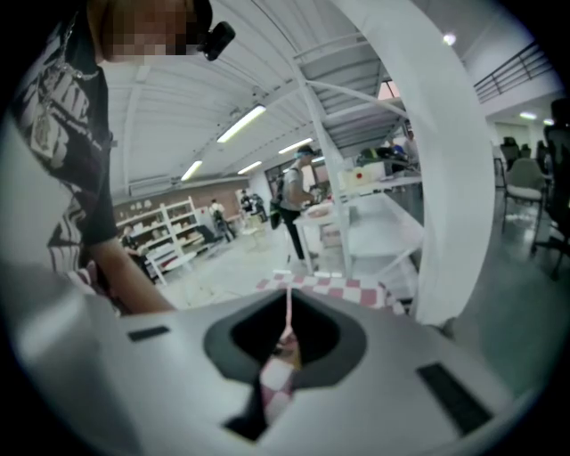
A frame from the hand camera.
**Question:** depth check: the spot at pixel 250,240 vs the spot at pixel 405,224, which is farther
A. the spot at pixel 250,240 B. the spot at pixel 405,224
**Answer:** A. the spot at pixel 250,240

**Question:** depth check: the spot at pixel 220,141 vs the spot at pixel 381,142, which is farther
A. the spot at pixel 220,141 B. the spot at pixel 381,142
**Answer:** A. the spot at pixel 220,141

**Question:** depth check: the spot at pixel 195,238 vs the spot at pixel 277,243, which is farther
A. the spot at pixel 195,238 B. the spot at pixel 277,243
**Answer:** A. the spot at pixel 195,238

